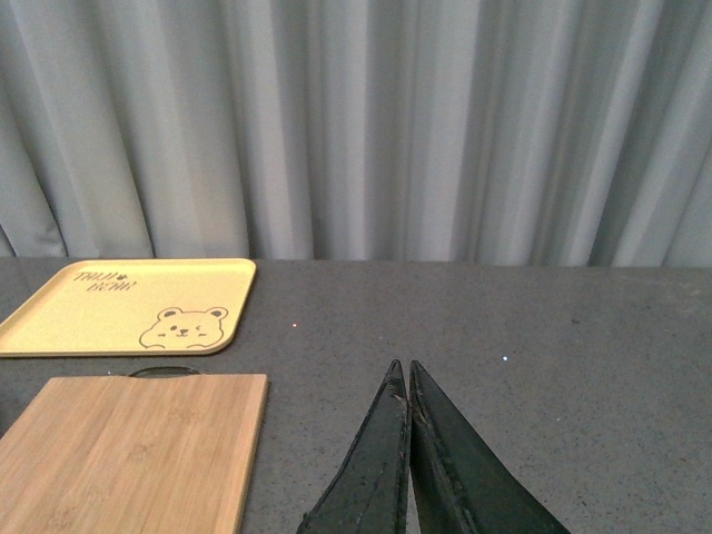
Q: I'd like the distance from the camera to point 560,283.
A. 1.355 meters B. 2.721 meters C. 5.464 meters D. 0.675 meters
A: D.
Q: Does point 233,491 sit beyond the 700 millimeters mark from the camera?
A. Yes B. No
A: B.
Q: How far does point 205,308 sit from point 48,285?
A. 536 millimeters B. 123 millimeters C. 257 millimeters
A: C.
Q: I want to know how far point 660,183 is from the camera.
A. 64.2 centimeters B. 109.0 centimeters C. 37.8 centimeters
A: A.
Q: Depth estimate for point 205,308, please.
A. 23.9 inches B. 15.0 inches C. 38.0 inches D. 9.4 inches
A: A.
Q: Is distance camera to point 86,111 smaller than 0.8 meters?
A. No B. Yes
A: B.
